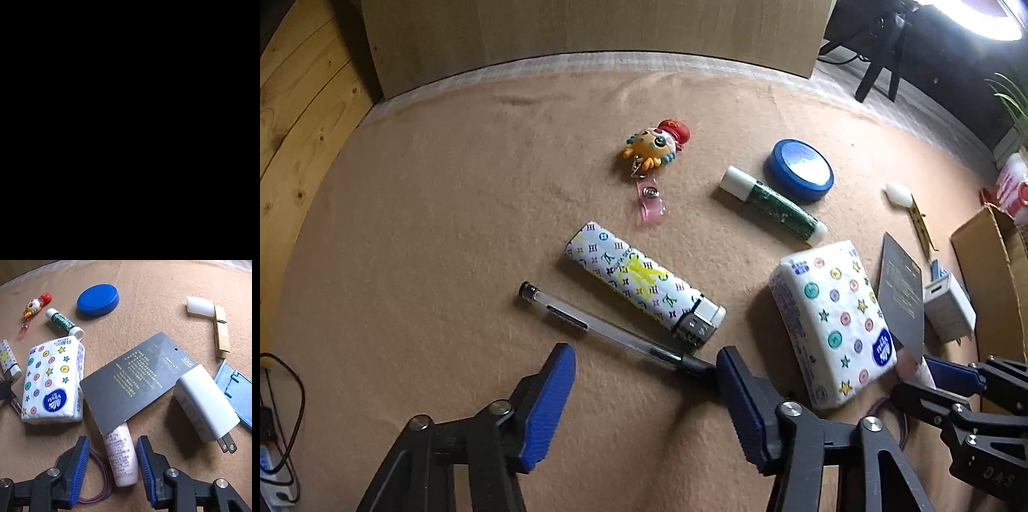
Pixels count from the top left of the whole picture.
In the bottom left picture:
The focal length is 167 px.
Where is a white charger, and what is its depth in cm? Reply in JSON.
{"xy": [206, 405], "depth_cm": 8.8}
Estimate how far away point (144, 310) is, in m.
0.16
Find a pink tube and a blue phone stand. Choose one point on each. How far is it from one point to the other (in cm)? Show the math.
Pink tube: at (121, 459), depth ≈ 10.8 cm
Blue phone stand: at (247, 399), depth ≈ 10.6 cm
Difference across the image ≈ 11.3 cm
Depth difference = 10.8 − 10.6 = 0.2 cm
Straight-line distance = √(difference across the image² + depth difference²) = √(11.3² + 0.2²) = 11.3 cm
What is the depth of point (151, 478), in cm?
7.5
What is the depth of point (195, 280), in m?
0.15
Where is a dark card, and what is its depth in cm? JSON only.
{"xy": [136, 378], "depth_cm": 13.3}
